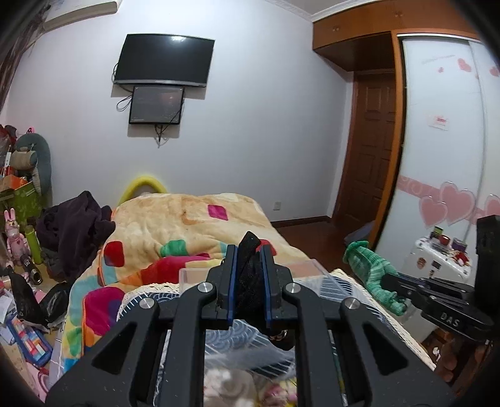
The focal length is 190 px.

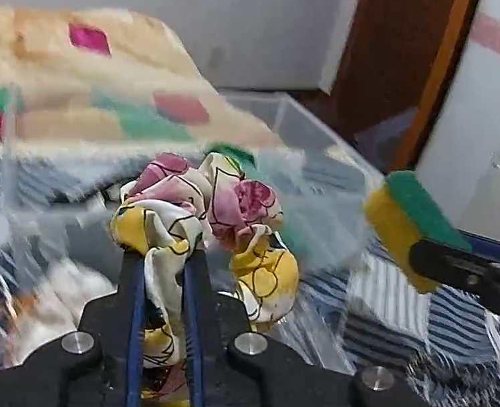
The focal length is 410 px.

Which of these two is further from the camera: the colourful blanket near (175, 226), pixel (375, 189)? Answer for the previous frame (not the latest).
pixel (375, 189)
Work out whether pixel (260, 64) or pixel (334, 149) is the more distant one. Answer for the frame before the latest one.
pixel (334, 149)
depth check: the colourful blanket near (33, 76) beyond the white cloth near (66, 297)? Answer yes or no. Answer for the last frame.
yes
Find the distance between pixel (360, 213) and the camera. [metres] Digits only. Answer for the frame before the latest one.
1.93
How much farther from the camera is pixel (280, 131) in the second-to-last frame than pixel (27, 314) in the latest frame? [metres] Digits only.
1.57
